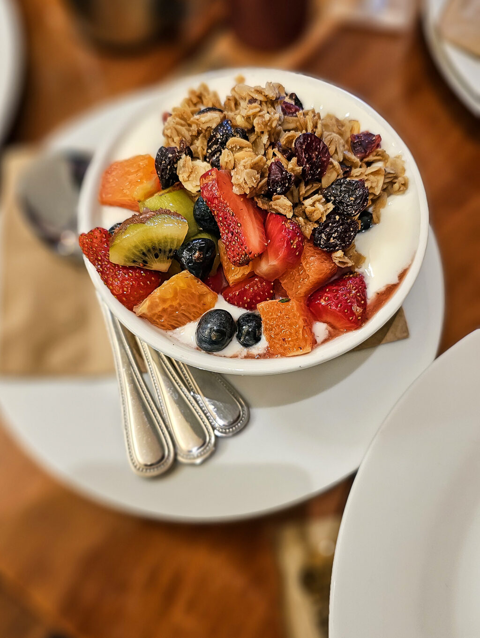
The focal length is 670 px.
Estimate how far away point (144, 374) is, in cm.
29.6
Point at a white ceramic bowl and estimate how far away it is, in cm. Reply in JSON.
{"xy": [155, 139], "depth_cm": 30.5}
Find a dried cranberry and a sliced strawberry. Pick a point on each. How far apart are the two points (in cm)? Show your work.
Dried cranberry: at (311, 156), depth ≈ 26.1 cm
Sliced strawberry: at (234, 217), depth ≈ 26.2 cm
Gap across the image ≈ 3.8 cm
Depth gap = 26.2 − 26.1 = 0.1 cm
Straight-line distance = √(gap across the image² + depth gap²) = √(3.8² + 0.1²) = 3.8 cm
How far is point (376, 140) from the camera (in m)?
0.27
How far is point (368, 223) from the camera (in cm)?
27.6
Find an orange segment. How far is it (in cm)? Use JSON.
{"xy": [176, 301], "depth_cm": 26.7}
